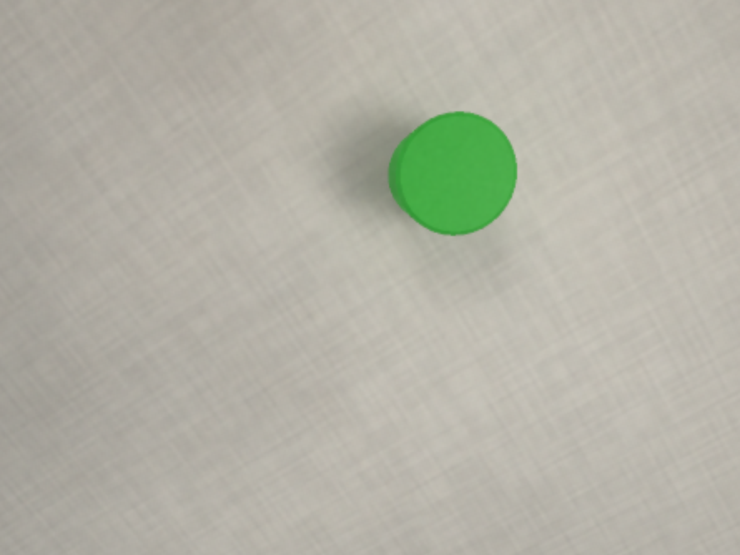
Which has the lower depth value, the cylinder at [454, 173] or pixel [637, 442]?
The cylinder at [454, 173].
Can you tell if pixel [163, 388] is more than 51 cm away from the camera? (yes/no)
No.
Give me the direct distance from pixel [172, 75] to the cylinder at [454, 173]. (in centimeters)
11.6 cm.
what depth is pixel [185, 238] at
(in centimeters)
21.2 cm.
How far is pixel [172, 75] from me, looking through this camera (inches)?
7.9 in.
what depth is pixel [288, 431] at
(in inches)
9.0 in.
